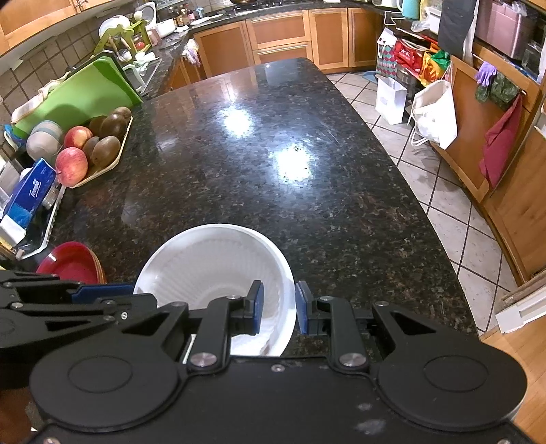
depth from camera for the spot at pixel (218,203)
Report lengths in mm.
327
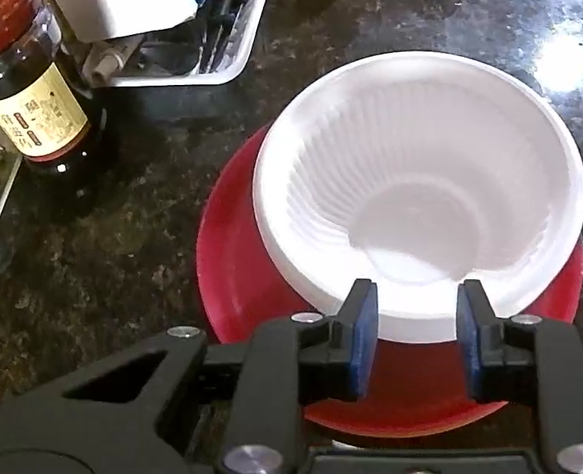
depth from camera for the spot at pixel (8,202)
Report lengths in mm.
379
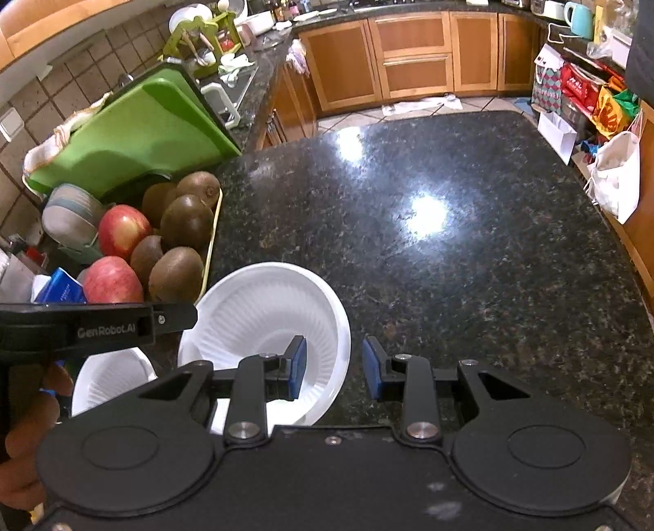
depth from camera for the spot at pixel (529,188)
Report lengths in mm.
288
